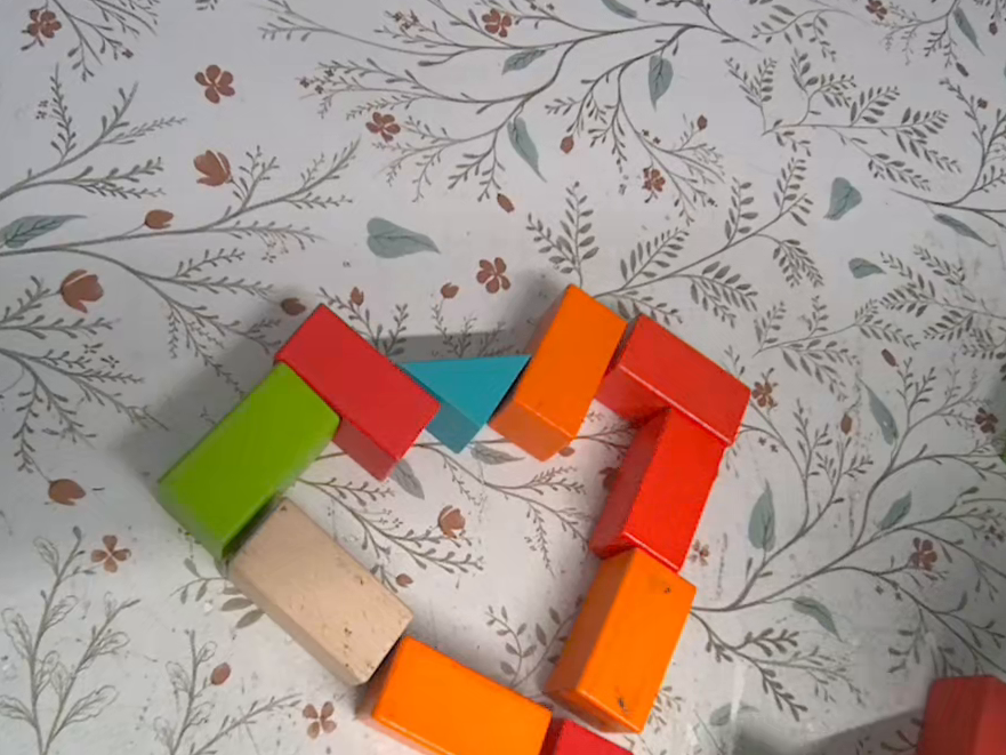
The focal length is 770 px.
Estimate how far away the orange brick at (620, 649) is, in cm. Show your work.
Real size ≈ 6.4 cm
Edges: (588, 721), (660, 561)
Apparent size = √((660 − 588)² + (721 − 561)²) = 175 px
Distance = focal length × real size ÷ apparent size = 770 × 6.4 ÷ 175 = 28.2 cm
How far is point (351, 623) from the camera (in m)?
0.26
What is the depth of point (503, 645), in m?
0.30
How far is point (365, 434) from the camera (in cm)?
28.0
